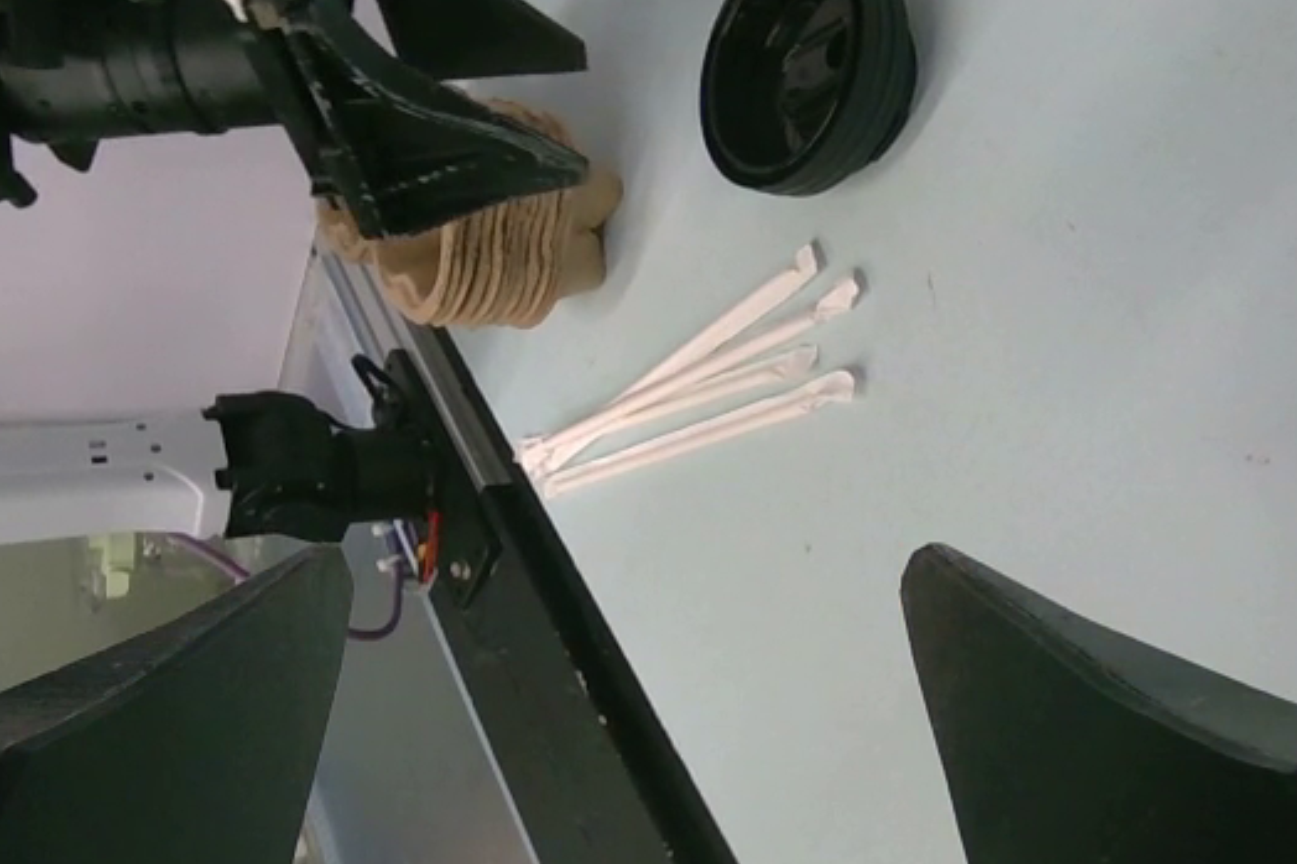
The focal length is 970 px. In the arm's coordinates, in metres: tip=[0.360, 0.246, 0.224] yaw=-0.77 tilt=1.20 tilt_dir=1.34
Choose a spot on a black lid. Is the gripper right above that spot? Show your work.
Black lid: at (810, 65)
Where the gripper would land: (1204, 519)
Error right in the image ~ -0.124 m
Error up in the image ~ 0.168 m
Image right, in the arm's axes = (cos(yaw), sin(yaw)) = (cos(-0.77), sin(-0.77)) = (0.718, -0.696)
Image up, in the arm's axes = (-sin(yaw), cos(yaw)) = (0.696, 0.718)
Move = error right * image right + error up * image up = -0.124 * (0.718, -0.696) + 0.168 * (0.696, 0.718) = (0.028, 0.207) m
Target = tip + move = (0.360, 0.246) + (0.028, 0.207) = (0.388, 0.453) m
Distance to move = sqrt(0.028**2 + 0.207**2) = 0.209 m
Lined up (within 0.02 m)? 0.209 >= 0.02, so no
